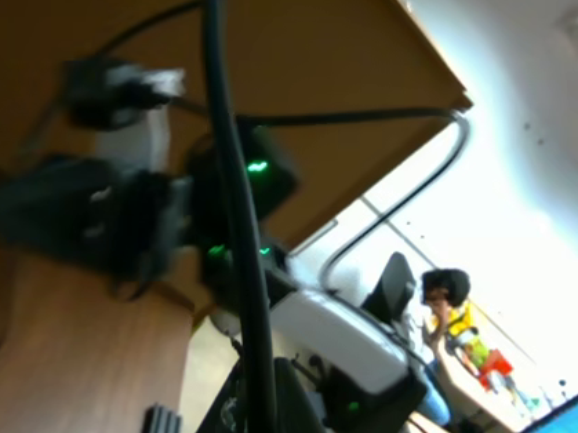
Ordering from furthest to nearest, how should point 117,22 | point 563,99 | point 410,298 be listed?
point 563,99 → point 410,298 → point 117,22

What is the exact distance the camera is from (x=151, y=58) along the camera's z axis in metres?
0.83

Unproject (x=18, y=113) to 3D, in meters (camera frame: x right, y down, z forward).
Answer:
(-0.542, -0.206, 0.875)

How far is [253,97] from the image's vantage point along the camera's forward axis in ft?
2.85

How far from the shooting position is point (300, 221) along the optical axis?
3.263 feet

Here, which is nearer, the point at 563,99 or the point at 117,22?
the point at 117,22

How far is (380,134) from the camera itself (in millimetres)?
906

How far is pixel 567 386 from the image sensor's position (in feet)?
12.19

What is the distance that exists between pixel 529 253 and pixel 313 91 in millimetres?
2818

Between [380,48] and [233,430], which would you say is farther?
[380,48]

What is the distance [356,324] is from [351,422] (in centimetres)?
12.7

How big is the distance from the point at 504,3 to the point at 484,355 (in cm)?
234.9

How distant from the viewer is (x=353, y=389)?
49.9 centimetres

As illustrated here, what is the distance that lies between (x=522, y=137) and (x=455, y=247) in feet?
2.68

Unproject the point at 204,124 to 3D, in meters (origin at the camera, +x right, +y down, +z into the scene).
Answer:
(-0.169, -0.183, 0.892)

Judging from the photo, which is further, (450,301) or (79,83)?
(450,301)

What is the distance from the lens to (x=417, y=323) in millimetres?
2431

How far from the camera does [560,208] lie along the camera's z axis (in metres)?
2.98

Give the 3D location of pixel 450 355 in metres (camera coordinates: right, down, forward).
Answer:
(1.096, 0.945, 3.073)

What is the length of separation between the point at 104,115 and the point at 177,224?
0.268ft

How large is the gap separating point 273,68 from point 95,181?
0.66 meters

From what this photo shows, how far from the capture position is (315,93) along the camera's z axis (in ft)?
2.84

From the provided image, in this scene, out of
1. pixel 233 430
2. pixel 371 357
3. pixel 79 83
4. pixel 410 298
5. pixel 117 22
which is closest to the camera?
pixel 233 430
